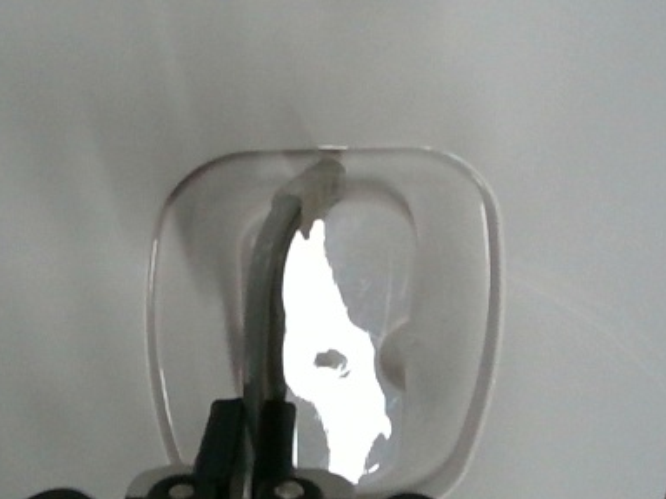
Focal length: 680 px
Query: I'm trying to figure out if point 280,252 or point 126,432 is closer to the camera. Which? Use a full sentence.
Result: Comparing point 280,252 with point 126,432, the nearer to the camera is point 280,252.
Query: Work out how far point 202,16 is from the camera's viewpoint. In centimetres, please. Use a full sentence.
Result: In camera coordinates, point 202,16 has a depth of 25.2 cm.
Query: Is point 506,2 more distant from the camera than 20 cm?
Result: yes
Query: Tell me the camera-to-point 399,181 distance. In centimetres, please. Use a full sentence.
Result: Looking through the camera, point 399,181 is about 27.5 cm away.
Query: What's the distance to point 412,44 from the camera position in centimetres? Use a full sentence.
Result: The camera sees point 412,44 at a depth of 26.7 cm.
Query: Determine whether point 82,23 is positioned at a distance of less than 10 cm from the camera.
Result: no
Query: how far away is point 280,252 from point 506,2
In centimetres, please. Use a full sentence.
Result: In the real scene, point 506,2 and point 280,252 are separated by 14.9 cm, point to point.
